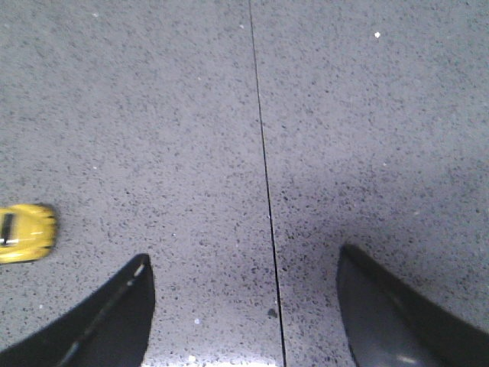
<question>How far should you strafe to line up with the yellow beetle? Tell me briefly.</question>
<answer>Roughly 17.2 centimetres left for the yellow beetle.</answer>
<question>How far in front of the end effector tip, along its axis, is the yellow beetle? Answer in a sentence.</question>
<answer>It's 16.6 centimetres.</answer>
